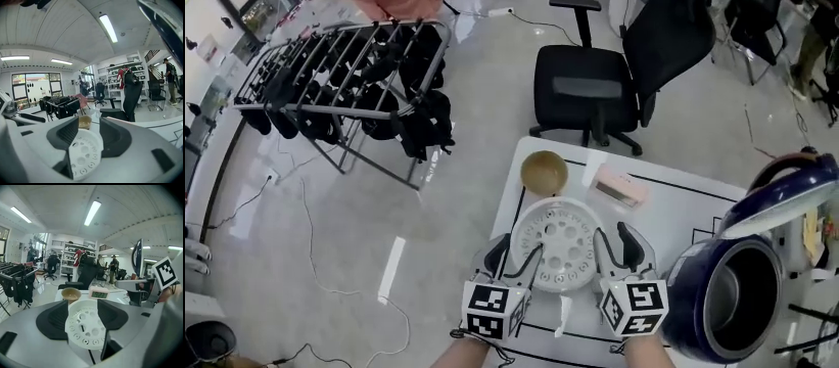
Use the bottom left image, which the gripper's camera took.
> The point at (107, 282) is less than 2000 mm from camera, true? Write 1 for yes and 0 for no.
0
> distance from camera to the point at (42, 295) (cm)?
About 107 cm.
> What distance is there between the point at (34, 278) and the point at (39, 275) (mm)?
Looks like 2378 mm.
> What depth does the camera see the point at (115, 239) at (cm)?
Its depth is about 298 cm.
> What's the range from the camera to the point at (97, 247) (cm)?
About 338 cm from the camera.
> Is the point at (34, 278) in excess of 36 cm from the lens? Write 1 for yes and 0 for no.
1
